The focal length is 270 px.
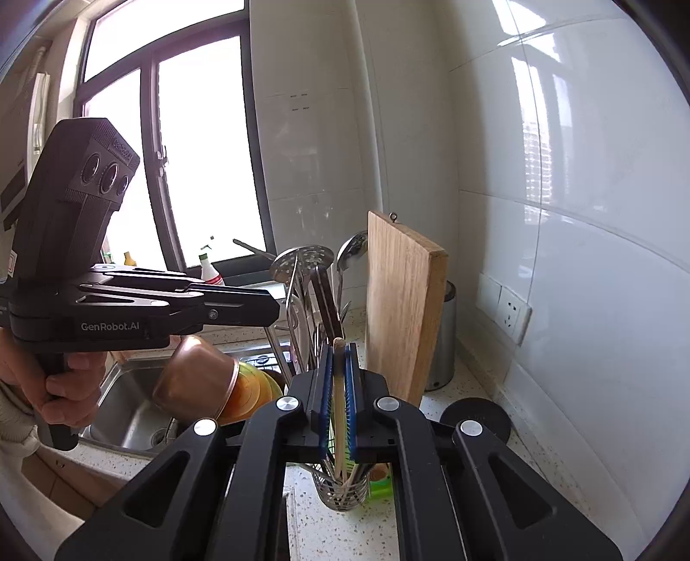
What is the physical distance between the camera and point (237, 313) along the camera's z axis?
13.4cm

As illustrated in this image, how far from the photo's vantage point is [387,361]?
1.091ft

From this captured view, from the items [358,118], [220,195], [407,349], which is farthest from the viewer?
[220,195]

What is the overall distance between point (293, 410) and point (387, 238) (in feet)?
0.854

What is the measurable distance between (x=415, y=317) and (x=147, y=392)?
103.8cm

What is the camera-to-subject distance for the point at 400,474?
60 millimetres

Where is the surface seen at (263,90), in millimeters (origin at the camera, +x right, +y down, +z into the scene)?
(-209, -544, 556)

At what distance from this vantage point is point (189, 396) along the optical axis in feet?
1.577

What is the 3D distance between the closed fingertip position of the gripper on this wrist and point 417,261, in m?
0.122

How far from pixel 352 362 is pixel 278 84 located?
760mm

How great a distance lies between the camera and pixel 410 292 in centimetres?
23.8

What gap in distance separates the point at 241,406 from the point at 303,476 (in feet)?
0.694

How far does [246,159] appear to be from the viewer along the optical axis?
77.3 centimetres

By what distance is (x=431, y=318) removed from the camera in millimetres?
210

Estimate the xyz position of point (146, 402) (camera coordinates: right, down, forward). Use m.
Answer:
(-0.763, 0.448, 0.773)

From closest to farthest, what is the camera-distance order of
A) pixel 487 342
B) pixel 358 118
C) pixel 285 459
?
1. pixel 285 459
2. pixel 487 342
3. pixel 358 118

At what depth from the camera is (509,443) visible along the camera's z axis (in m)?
0.390

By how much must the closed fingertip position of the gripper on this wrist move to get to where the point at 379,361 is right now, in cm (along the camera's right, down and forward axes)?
(5.7, 7.0, 24.8)

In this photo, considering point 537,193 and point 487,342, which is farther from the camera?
point 487,342

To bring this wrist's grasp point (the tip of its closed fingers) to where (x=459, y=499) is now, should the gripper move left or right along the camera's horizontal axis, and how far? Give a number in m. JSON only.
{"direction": "right", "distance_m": 0.032}

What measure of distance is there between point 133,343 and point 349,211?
28.11 inches

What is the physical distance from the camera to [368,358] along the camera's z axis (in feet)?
1.558

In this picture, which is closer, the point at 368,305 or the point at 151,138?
the point at 368,305

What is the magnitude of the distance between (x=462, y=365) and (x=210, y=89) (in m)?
1.171

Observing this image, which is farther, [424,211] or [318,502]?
[424,211]

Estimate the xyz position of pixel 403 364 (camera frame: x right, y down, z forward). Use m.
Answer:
(0.066, 0.078, 0.262)

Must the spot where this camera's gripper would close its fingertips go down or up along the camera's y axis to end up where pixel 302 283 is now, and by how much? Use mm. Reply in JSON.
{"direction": "up", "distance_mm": 43}
